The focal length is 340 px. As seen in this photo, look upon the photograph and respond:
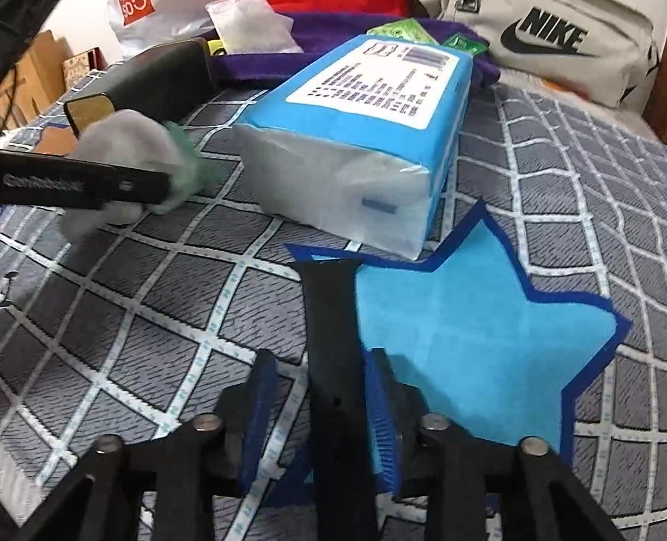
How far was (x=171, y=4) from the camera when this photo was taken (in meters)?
0.33

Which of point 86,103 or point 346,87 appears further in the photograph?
point 86,103

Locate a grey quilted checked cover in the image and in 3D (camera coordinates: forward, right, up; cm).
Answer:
(558, 164), at (18.0, 15.2, 7.1)

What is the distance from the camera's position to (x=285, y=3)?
37.8 centimetres

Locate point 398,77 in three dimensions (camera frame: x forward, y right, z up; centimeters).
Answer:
(14.9, 3.4, 9.9)

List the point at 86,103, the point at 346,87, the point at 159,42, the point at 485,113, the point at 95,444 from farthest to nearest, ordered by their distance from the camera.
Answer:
the point at 159,42, the point at 485,113, the point at 86,103, the point at 346,87, the point at 95,444

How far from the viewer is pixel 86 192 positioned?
4.29 inches

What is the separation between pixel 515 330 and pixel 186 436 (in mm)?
126

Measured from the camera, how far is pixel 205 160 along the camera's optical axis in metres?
0.21

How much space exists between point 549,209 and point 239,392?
0.607 ft

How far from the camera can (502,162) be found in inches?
7.82

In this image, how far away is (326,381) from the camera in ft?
0.39

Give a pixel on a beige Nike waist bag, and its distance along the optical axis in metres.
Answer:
(532,29), 0.279 metres

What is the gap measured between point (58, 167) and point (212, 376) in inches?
4.07

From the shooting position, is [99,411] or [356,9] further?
[356,9]

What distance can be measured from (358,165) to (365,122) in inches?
0.74

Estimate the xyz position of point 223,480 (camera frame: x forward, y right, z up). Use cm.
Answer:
(6.1, -2.4, -4.7)

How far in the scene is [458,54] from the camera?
0.595ft

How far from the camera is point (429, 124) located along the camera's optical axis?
0.12m
